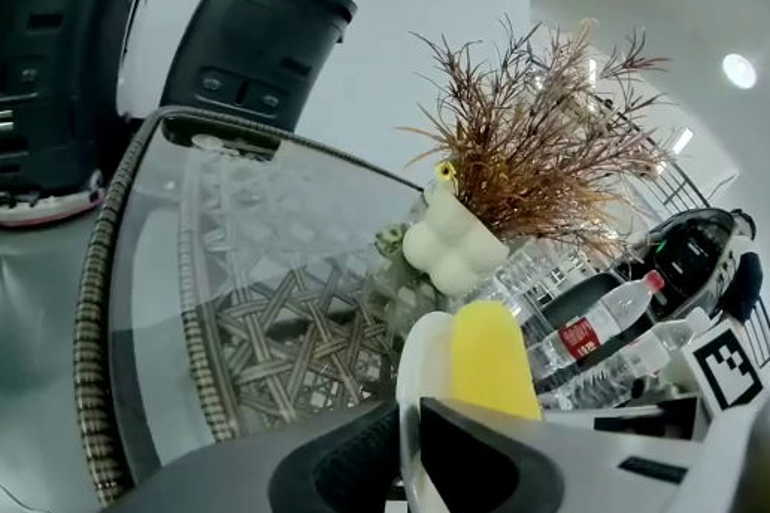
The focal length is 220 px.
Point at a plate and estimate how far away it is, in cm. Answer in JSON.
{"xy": [424, 354], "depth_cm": 12.6}
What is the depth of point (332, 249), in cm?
18.8
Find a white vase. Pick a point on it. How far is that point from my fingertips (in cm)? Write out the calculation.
Where the fingertips would meet: pixel (423, 393), depth ≈ 11.0 cm
White vase: pixel (449, 242), depth ≈ 20.4 cm
Forward = object depth - fingertip depth = 20.4 - 11.0 = 9.4 cm
Right of the fingertips ≈ 3.1 cm
Down from the fingertips ≈ -9.7 cm
Distance = √(forward² + right² + down²) = √(9.4² + 3.1² + (-9.7)²) = 13.9 cm
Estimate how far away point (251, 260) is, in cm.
12.9
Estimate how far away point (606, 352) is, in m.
0.285
